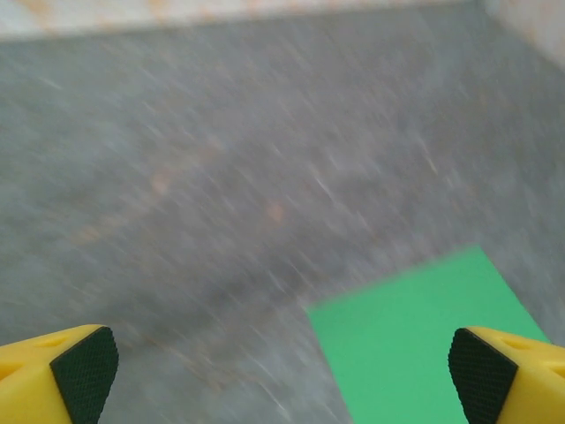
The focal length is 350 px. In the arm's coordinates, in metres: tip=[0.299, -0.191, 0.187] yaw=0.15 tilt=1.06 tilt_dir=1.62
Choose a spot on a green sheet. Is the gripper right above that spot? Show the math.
Green sheet: pixel (385, 335)
Spot straight below the gripper: (242, 408)
Offset right in the picture ≈ 0.112 m
Offset up in the picture ≈ 0.053 m
Picture right, in the arm's axes = (cos(yaw), sin(yaw)) = (cos(0.15), sin(0.15)) = (0.989, 0.149)
Picture up, in the arm's axes = (-sin(yaw), cos(yaw)) = (-0.149, 0.989)
Move = offset right * picture right + offset up * picture up = 0.112 * (0.989, 0.149) + 0.053 * (-0.149, 0.989) = (0.103, 0.069) m
Goal = tip + move = (0.299, -0.191) + (0.103, 0.069) = (0.402, -0.122) m
Distance to move = sqrt(0.103^2 + 0.069^2) = 0.124 m
Lined up (within 0.02 m)? 0.124 >= 0.02, so no
